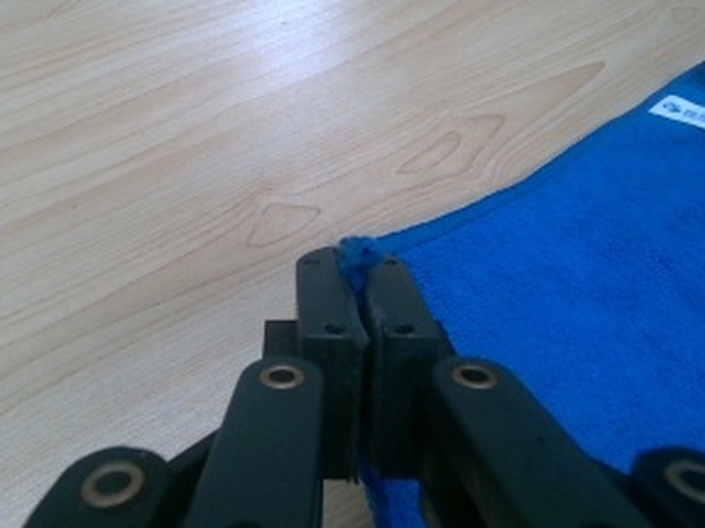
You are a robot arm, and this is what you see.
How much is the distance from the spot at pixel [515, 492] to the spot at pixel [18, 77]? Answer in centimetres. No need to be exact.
Around 25 centimeters.
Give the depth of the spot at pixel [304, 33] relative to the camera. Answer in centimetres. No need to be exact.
Around 25 centimeters.
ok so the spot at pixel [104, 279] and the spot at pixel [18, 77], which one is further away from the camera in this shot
The spot at pixel [18, 77].
